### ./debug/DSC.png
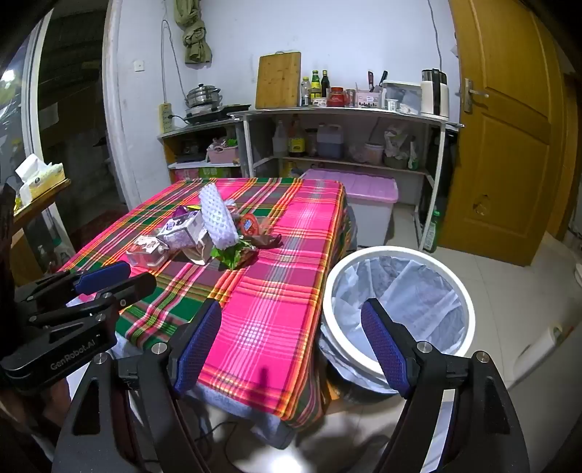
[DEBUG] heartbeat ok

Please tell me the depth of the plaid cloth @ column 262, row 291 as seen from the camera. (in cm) 28.0 centimeters.
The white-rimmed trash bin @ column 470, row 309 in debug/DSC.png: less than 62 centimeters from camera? Yes.
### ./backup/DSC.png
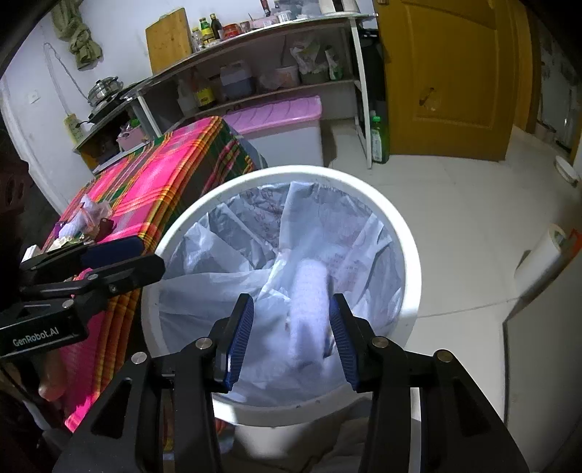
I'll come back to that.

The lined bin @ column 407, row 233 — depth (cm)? 16.0 centimeters.
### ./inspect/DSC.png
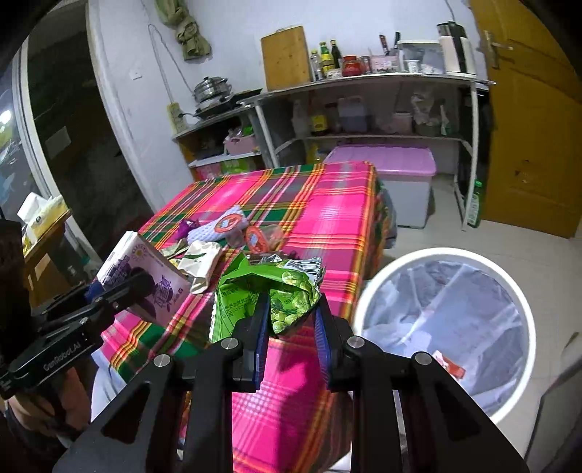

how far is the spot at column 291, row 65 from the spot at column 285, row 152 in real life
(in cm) 59.0 centimeters.
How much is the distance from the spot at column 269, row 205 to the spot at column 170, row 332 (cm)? 28.4 centimeters.
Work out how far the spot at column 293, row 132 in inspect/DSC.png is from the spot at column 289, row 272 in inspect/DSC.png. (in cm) 137.1 centimeters.
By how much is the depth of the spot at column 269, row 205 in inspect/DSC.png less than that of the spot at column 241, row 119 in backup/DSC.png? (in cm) 51.4 centimeters.
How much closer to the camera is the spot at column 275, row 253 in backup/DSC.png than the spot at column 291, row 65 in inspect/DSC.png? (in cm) 72.3 centimeters.
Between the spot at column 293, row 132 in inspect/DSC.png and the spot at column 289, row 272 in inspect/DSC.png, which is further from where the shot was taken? The spot at column 293, row 132 in inspect/DSC.png.
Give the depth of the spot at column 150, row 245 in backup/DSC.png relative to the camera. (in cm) 20.2 centimeters.
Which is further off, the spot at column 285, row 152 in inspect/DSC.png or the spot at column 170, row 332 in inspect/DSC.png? The spot at column 285, row 152 in inspect/DSC.png.
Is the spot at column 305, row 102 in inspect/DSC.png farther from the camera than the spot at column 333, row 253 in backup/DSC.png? Yes.
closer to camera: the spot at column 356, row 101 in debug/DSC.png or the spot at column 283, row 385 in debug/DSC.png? The spot at column 283, row 385 in debug/DSC.png.
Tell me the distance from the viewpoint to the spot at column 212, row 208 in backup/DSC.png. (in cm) 24.6 centimeters.
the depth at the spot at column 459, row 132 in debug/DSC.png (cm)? 76.9 centimeters.
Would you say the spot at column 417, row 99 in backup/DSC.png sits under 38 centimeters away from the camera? No.
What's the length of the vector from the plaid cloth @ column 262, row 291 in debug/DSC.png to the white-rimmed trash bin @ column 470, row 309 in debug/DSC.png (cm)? 31.3 centimeters.
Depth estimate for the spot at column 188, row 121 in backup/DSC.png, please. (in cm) 115.8 centimeters.
